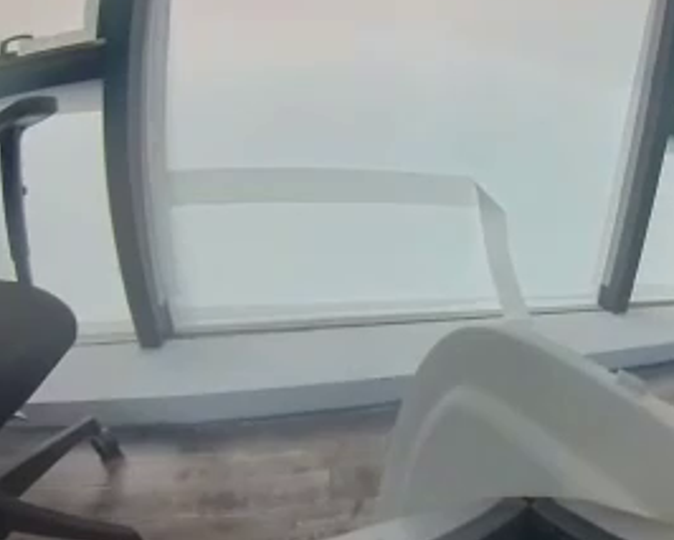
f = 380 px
Depth of the point at (409, 115) from the viewer? approximately 3.7 feet
Does the point at (520, 191) sit beyond the 1.7 feet mark from the camera? Reply YES or NO. YES
Please tell me the depth of the point at (312, 285) as seen from the camera. approximately 4.3 feet
Estimate how far from the lens the point at (361, 272) is. approximately 4.2 feet
I need to know: is the point at (482, 313) over 7.8 feet from the camera? Reply YES or NO. NO
